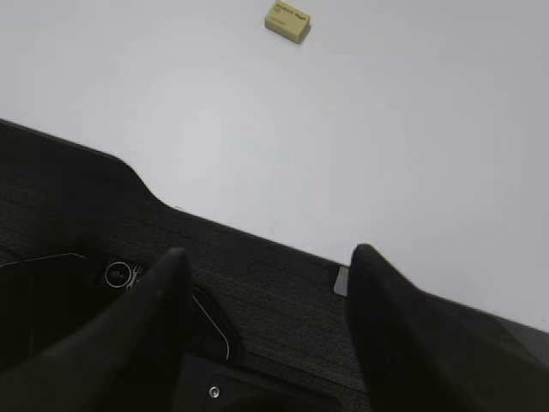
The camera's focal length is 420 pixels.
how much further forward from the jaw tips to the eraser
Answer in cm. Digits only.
26.5
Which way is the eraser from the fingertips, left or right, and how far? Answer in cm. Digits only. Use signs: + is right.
+1.9
